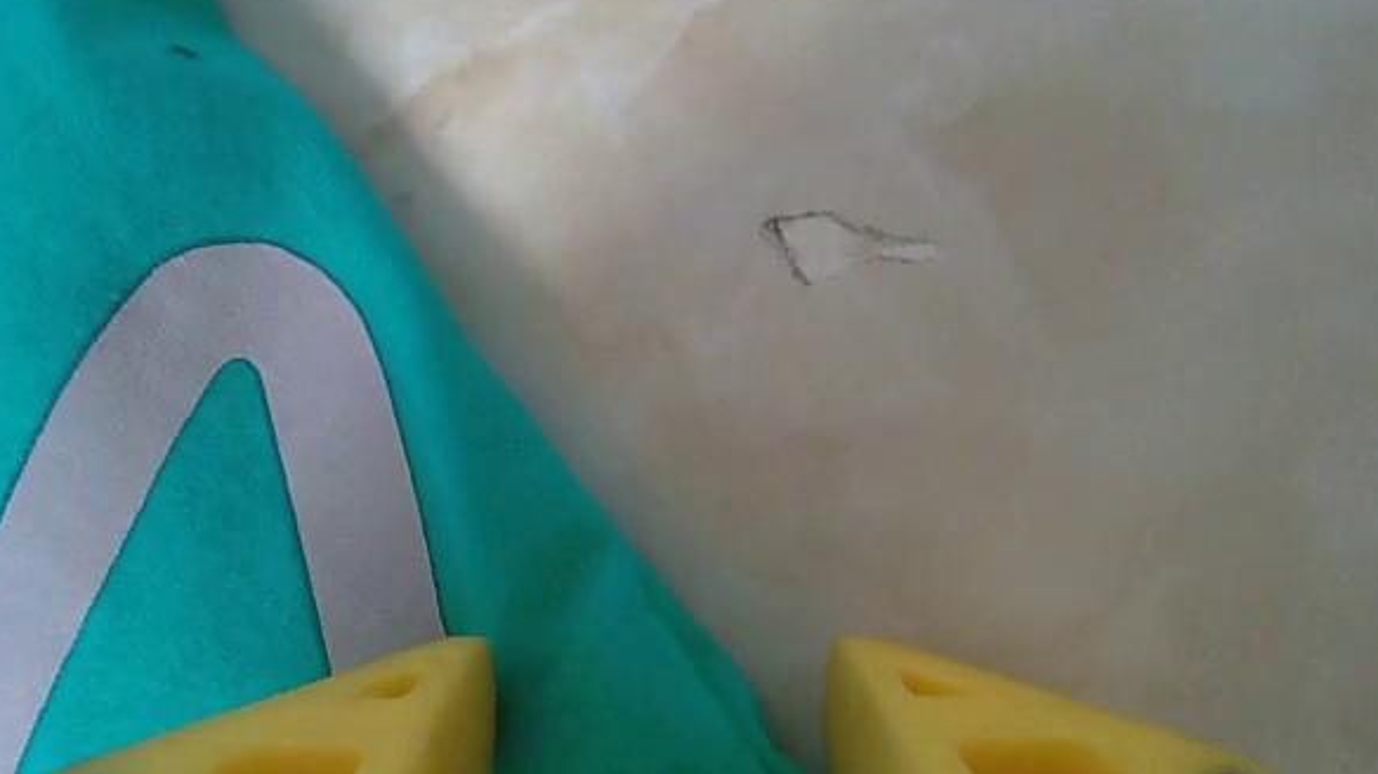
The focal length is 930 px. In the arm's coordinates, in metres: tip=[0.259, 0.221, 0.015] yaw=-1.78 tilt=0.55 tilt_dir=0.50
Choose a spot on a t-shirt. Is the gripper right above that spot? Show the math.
T-shirt: pixel (218, 466)
Going straight down, the gripper lands at: (662, 684)
Offset right in the image ≈ -0.049 m
Offset up in the image ≈ 0.020 m
Image right, in the arm's axes = (cos(yaw), sin(yaw)) = (cos(-1.78), sin(-1.78)) = (-0.208, -0.978)
Image up, in the arm's axes = (-sin(yaw), cos(yaw)) = (0.978, -0.208)
Move = offset right · image right + offset up · image up = -0.049 · (-0.208, -0.978) + 0.020 · (0.978, -0.208) = (0.030, 0.044) m
New position = tip + move = (0.259, 0.221) + (0.030, 0.044) = (0.289, 0.265) m
Distance to move = √(0.030² + 0.044²) = 0.053 m
Lined up (within 0.02 m)? 0.053 ≥ 0.02, so no
